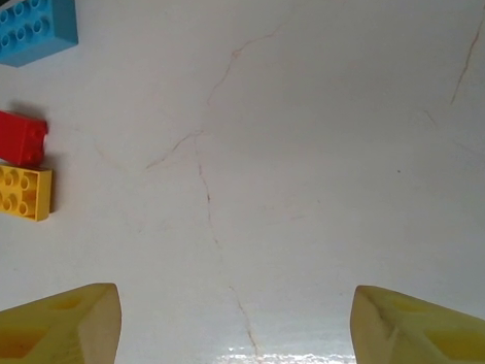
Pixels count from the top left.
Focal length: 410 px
Assuming grippers parked at each side edge of the image and the closer one picks things up, will the left gripper pick up the red lego @ (16, 139)?
Answer: yes
A person stands in front of the camera, facing it. Which of their hands, right or left, is nearer to the yellow lego @ (16, 191)?
Answer: right
